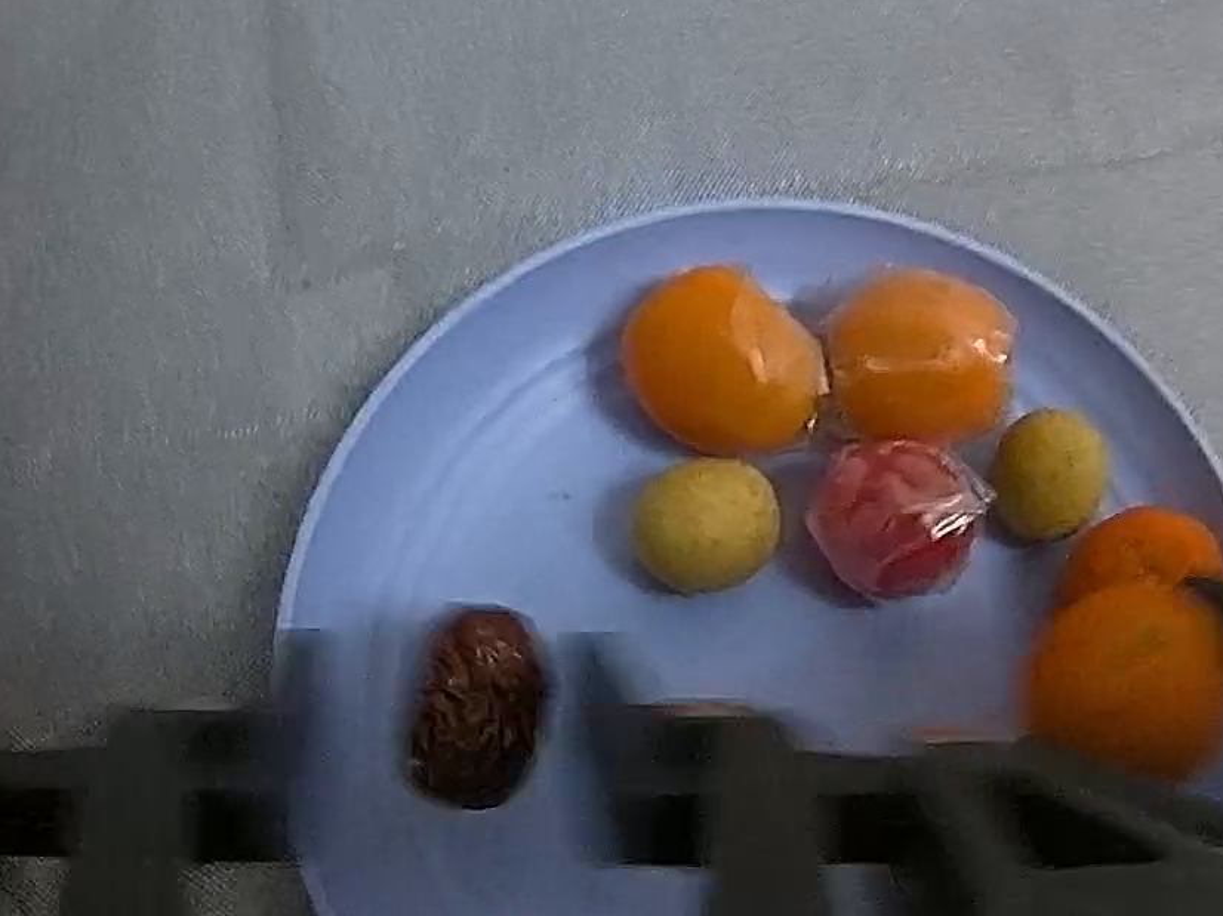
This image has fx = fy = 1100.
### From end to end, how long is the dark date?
28 mm.

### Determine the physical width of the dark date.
17 mm.

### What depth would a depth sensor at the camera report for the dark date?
141 mm.

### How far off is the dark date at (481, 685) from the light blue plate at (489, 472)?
82 mm.

